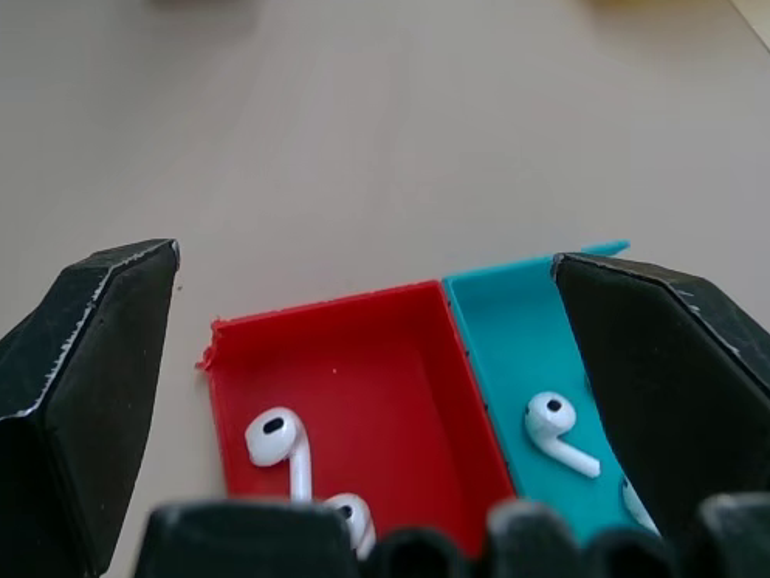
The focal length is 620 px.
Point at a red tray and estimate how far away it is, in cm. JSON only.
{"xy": [372, 372], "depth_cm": 20.1}
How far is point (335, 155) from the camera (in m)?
0.25
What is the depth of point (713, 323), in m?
0.07
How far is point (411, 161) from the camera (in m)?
0.25
